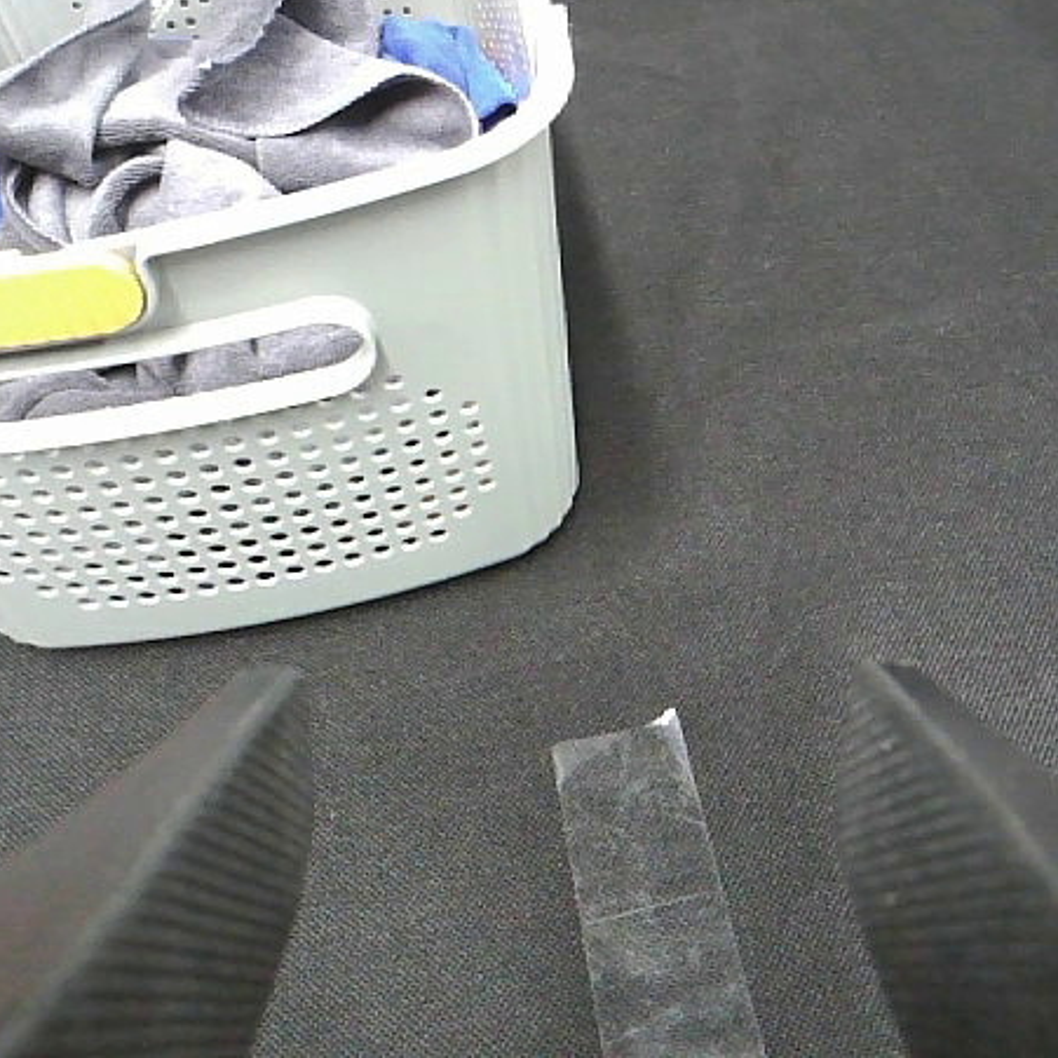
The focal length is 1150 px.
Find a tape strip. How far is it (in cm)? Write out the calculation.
Position in the image: (650, 883)
Opposite edges: (581, 916), (720, 882)
Size in the image = √((720 - 581)² + (916 - 882)²) = 143 px
Physical size ≈ 4.3 cm
Depth = focal length · physical size / size in the image = 1150 · 4.3 / 143 = 34.6 cm
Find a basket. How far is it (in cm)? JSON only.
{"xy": [296, 498], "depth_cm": 37.6}
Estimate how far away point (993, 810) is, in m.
0.088
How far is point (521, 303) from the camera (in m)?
0.348
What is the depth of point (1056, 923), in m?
0.075
